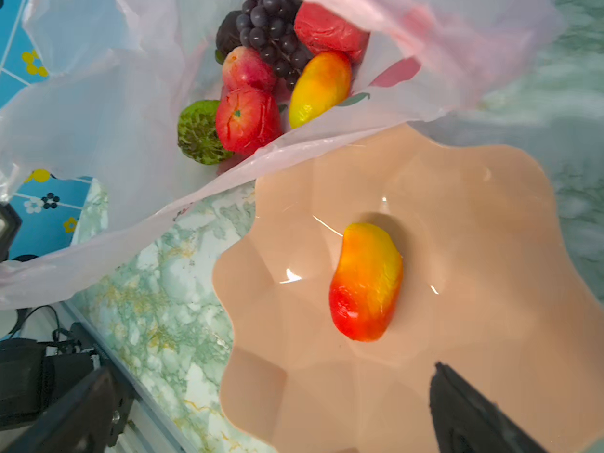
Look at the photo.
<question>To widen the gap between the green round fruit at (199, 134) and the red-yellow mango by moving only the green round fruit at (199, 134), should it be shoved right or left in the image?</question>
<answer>Left.</answer>
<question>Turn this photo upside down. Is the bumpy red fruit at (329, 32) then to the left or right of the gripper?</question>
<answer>Left.</answer>
